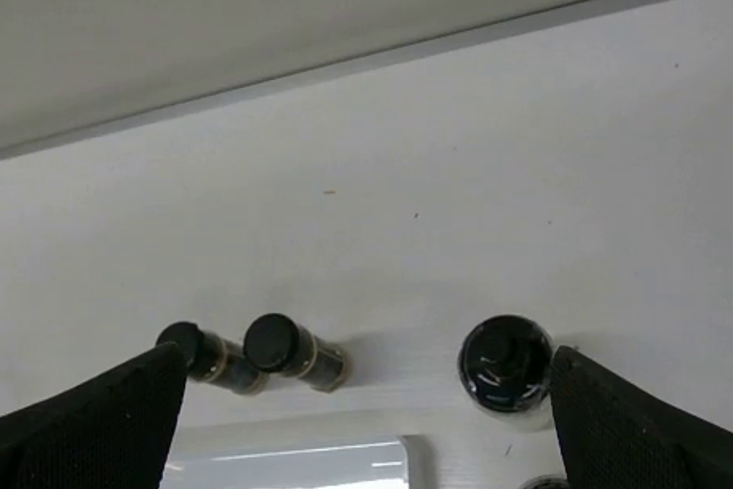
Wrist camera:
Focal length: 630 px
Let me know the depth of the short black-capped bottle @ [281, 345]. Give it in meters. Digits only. 0.42
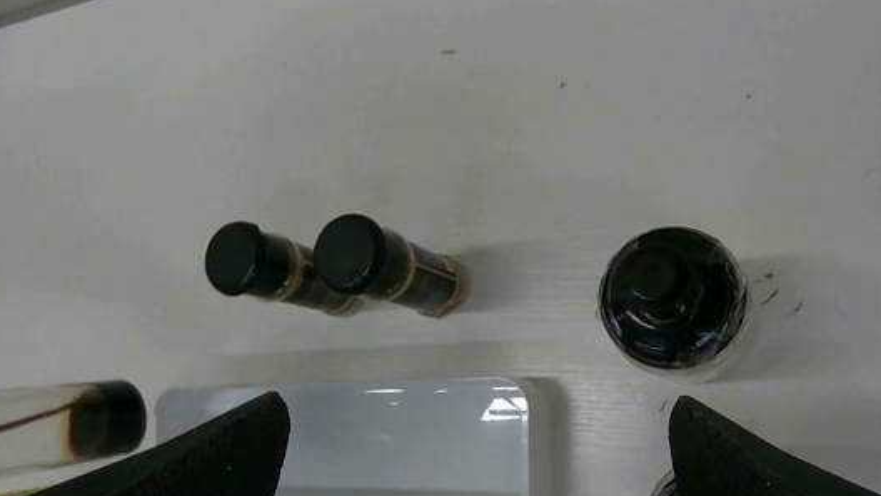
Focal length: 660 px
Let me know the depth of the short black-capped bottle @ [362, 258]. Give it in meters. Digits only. 0.32
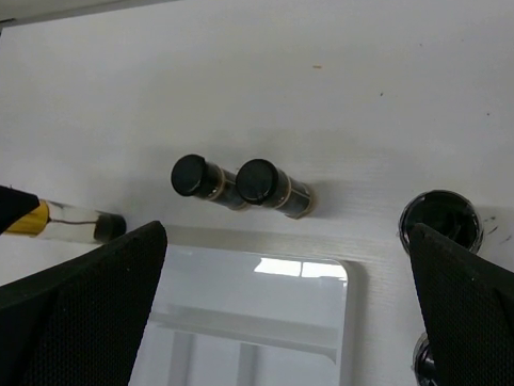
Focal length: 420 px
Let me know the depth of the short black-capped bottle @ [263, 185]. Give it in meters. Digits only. 0.36
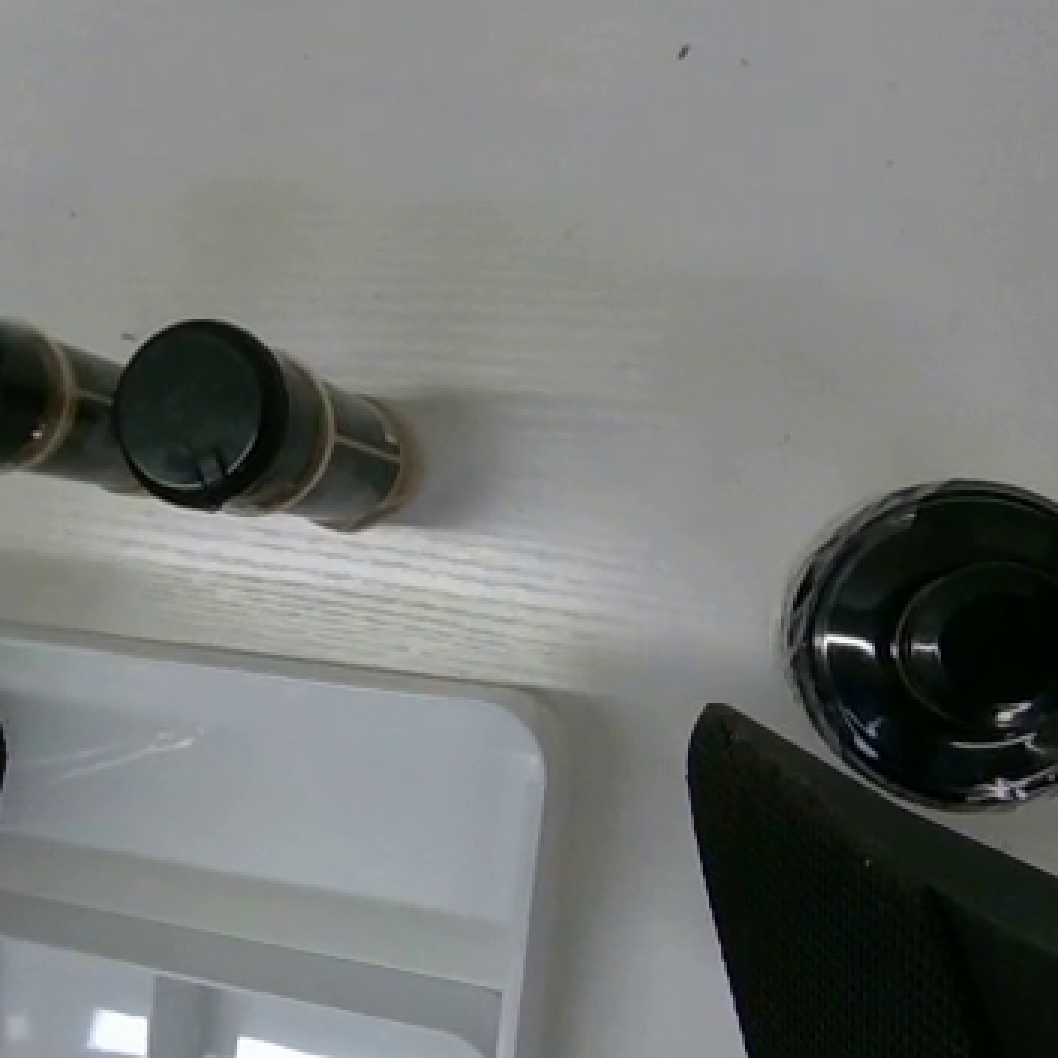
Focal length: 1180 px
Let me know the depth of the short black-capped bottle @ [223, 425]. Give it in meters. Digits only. 0.25
